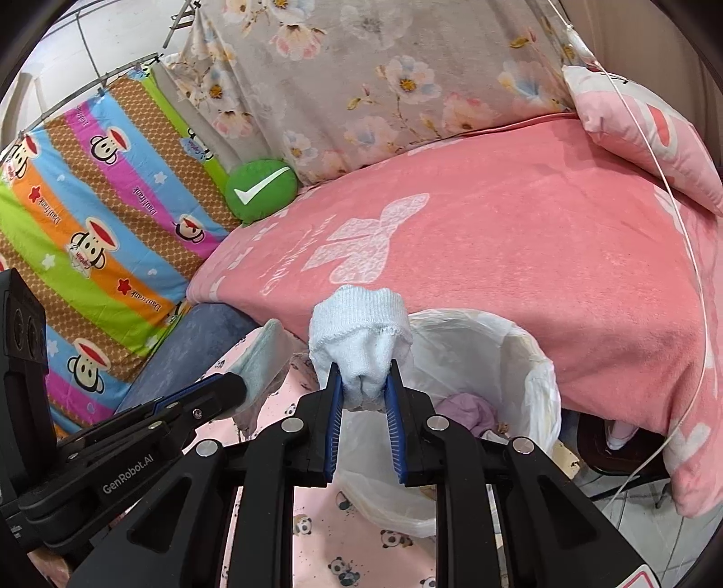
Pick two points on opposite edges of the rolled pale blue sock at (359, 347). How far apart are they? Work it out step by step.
Actual size ~ 5.6 cm
Edge pixels: (358, 410), (361, 287)
Size in pixels = sqrt((361 - 358)**2 + (410 - 287)**2) = 123 px
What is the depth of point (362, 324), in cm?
11.1
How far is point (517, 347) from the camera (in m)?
0.257
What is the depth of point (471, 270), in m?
0.337
